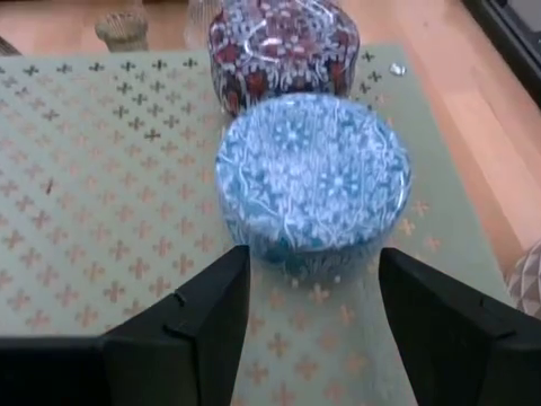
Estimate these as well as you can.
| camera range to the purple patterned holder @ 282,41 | 13.9 cm |
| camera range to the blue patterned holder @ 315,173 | 11.1 cm |
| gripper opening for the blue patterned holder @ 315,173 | 5.9 cm |
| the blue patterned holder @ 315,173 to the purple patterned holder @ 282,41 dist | 6.0 cm |
